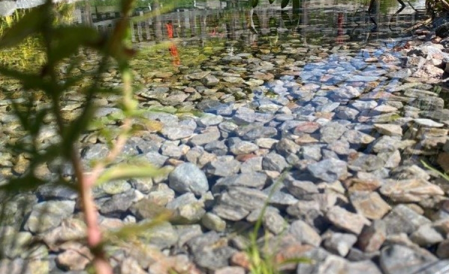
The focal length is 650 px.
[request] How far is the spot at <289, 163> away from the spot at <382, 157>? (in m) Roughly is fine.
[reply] 0.2 m
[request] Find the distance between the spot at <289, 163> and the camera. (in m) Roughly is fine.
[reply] 1.4 m
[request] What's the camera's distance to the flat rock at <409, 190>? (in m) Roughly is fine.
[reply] 1.2 m
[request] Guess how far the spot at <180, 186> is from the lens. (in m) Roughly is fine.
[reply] 1.3 m
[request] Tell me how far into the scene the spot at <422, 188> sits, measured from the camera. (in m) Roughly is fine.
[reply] 1.2 m
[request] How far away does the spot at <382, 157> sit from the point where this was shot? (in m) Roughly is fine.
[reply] 1.4 m
